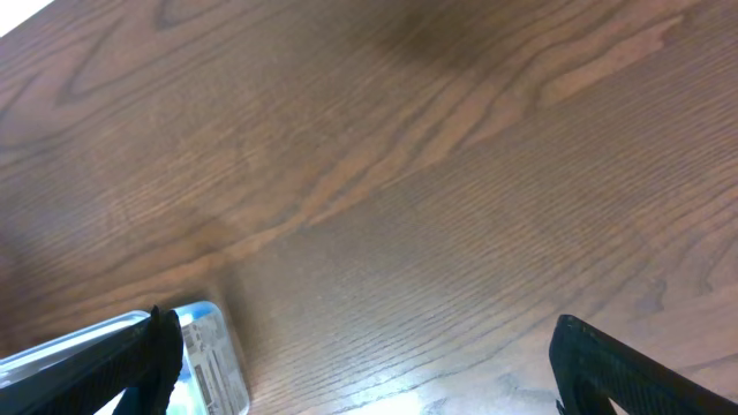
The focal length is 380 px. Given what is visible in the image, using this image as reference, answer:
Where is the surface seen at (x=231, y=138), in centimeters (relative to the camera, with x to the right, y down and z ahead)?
(-12.8, -6.4, 35.6)

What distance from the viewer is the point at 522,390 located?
11.68 inches

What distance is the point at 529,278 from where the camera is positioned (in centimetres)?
29.9

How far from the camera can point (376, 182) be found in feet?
1.070

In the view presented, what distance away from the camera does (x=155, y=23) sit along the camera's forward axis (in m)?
0.377

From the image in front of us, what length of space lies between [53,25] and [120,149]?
16.4cm

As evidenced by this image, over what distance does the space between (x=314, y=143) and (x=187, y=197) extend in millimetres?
138

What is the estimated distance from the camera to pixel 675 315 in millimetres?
278

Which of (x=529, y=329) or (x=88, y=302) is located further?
(x=88, y=302)

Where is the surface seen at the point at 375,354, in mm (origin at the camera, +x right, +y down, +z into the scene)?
(8, 128, 321)

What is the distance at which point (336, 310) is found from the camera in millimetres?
329

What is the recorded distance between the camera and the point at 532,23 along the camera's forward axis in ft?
1.003

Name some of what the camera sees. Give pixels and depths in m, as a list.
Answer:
- container [213,352]: 0.324 m

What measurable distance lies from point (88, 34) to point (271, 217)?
0.288 m

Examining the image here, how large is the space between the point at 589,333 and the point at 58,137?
0.502m

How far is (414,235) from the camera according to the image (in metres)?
0.318

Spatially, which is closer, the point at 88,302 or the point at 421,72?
the point at 421,72
